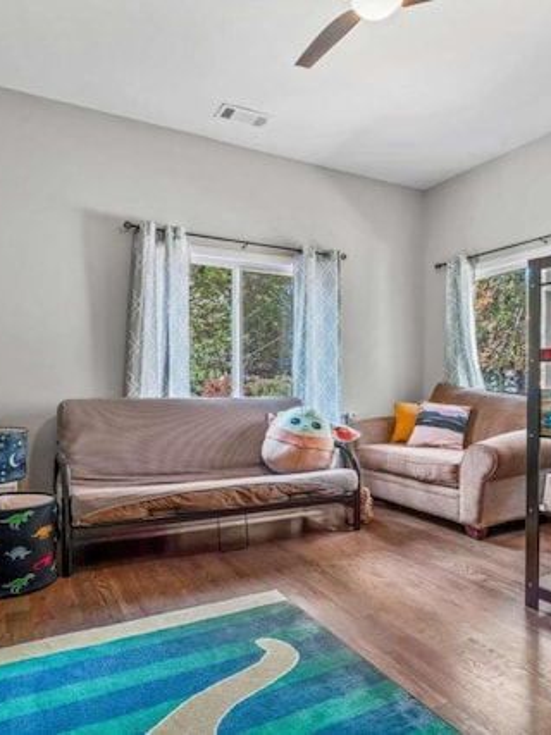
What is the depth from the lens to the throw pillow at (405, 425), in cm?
413.7
